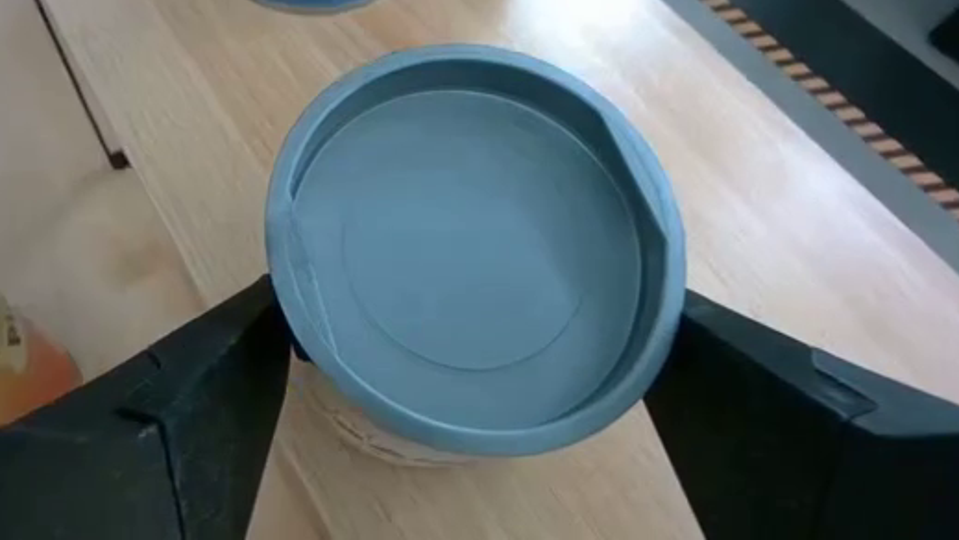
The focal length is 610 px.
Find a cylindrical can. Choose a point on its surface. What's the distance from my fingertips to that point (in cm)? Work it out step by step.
Where the fingertips would meet: at (477, 310), depth ≈ 10.9 cm
Cylindrical can: at (475, 274), depth ≈ 9.6 cm
Forward = object depth − fingertip depth = 9.6 − 10.9 = -1.3 cm
Right of the fingertips ≈ -0.1 cm
Down from the fingertips ≈ -0.8 cm
Distance = √(forward² + right² + down²) = √((-1.3)² + (-0.1)² + (-0.8)²) = 1.5 cm
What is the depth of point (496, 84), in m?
0.104
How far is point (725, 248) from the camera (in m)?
0.178
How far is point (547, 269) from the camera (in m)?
0.097
